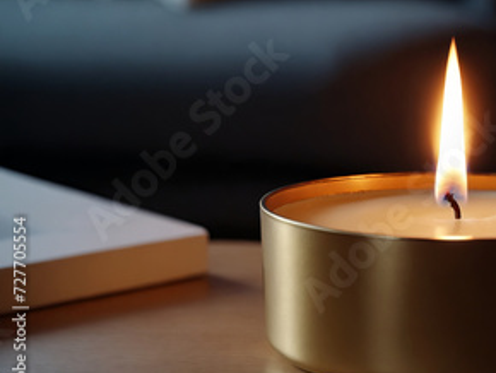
> Measure the candle flame at [452, 137] for me, longest side. Answer in inches.
1.5
> How far away does the gold metal candle tin sit from the point where this was shot? Answer in inches.
14.1
> Depth of the white candle at [442, 218] from the viewer? Answer in inches.
15.7
